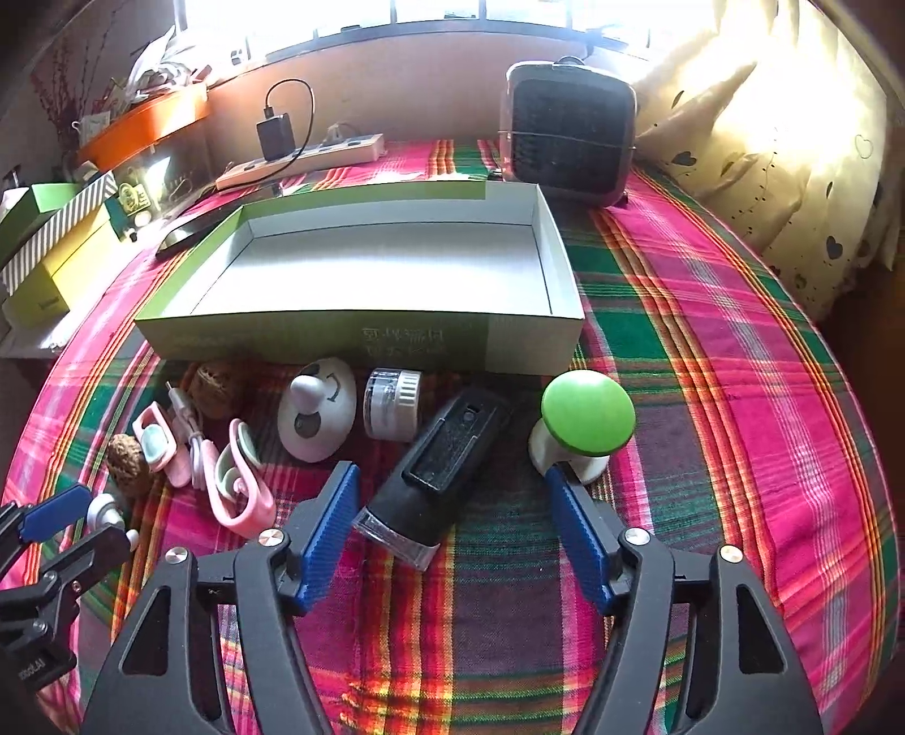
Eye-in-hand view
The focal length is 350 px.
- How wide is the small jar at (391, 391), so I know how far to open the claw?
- My estimate is 0.7 in.
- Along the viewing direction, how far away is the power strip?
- Around 14.5 in.
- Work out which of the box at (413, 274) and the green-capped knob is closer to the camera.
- Closer: the green-capped knob
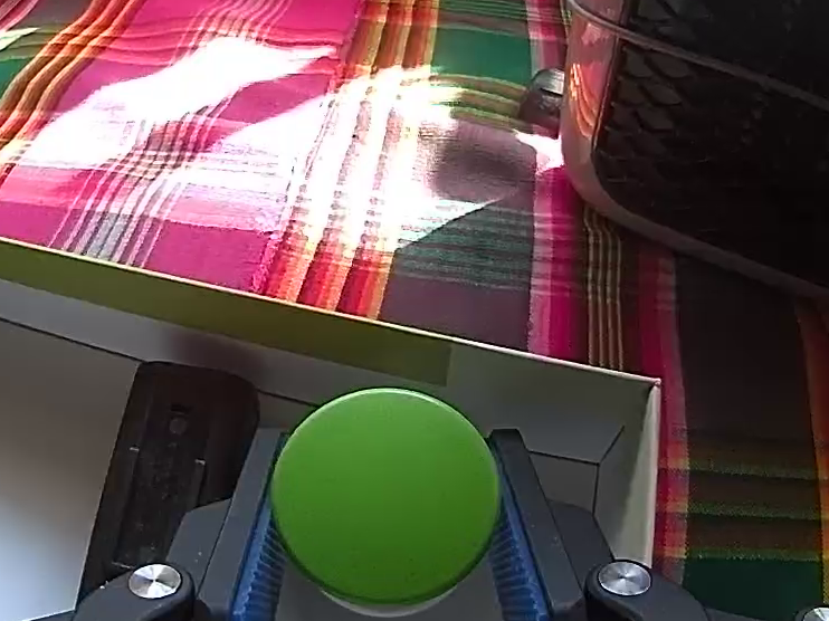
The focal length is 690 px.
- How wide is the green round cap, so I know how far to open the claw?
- My estimate is 1.3 in.
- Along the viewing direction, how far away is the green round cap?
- Around 3.8 in.
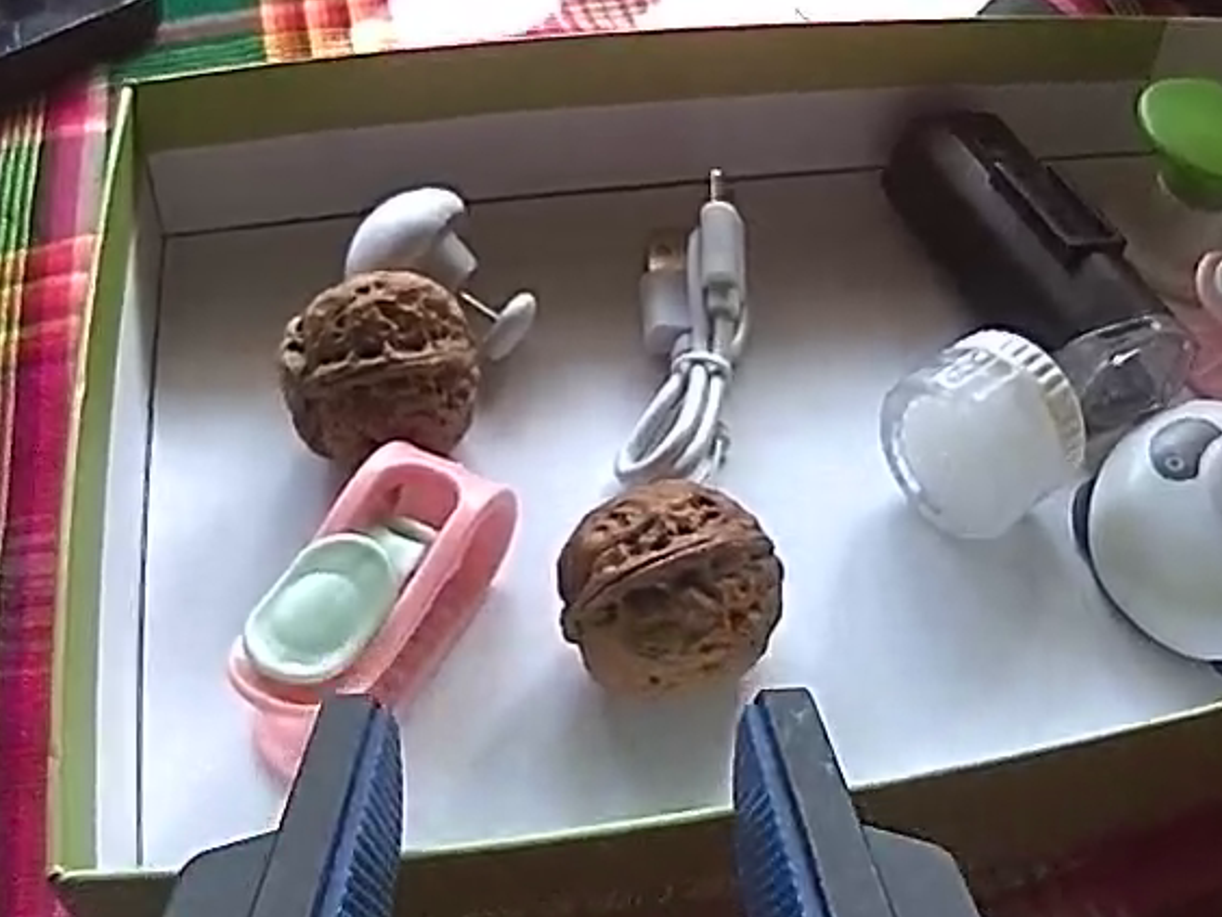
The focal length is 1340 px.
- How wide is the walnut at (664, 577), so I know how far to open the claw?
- My estimate is 1.2 in.
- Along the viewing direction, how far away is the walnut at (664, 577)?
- Around 6.5 in.
